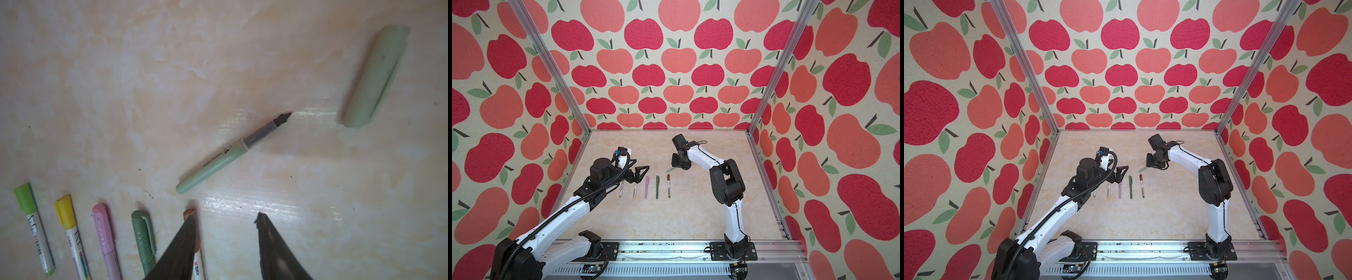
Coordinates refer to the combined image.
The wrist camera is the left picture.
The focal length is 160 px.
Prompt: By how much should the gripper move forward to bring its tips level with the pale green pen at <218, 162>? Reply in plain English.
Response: The approach depth from the fingertips to the pale green pen at <218, 162> is about 0.049 metres.

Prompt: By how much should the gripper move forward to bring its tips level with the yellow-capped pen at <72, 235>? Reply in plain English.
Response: The approach depth from the fingertips to the yellow-capped pen at <72, 235> is about 0.070 metres.

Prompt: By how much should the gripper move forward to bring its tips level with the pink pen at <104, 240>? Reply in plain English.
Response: The approach depth from the fingertips to the pink pen at <104, 240> is about 0.054 metres.

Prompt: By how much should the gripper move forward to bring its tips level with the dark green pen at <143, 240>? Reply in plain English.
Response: The approach depth from the fingertips to the dark green pen at <143, 240> is about 0.044 metres.

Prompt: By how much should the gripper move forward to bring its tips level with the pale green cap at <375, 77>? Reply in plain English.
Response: The approach depth from the fingertips to the pale green cap at <375, 77> is about 0.039 metres.

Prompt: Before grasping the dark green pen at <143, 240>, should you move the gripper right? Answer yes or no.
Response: no

